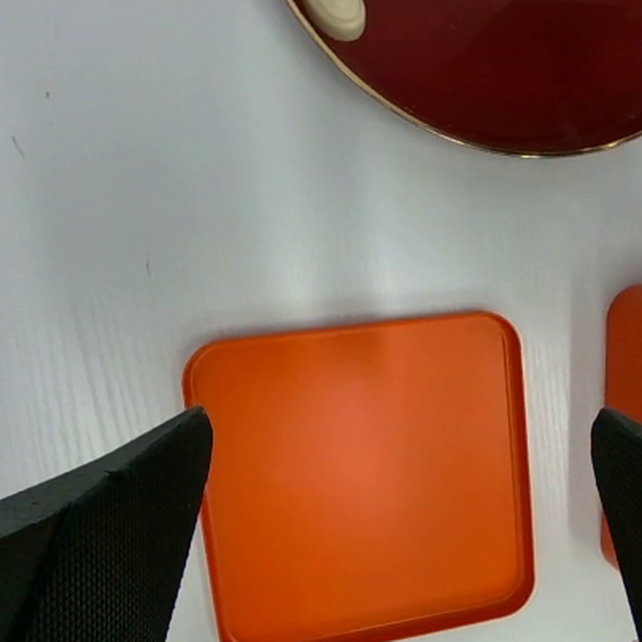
Query: Is the orange lid right of the gripper or left of it?
(A) right
(B) left
Result: B
Query: Is the red plate at (x=506, y=58) right of the gripper or left of it?
(A) right
(B) left
Result: A
Query: If the hand keeps moving straight where it points, how far until the fingertips are level with the orange lid?
(A) 3.3 centimeters
(B) 7.5 centimeters
(C) 11.3 centimeters
(D) 5.0 centimeters
Result: B
Query: Estimate depth: the red plate at (x=506, y=58).
(A) 72.8 centimeters
(B) 23.3 centimeters
(C) 49.8 centimeters
(D) 34.1 centimeters
Result: D
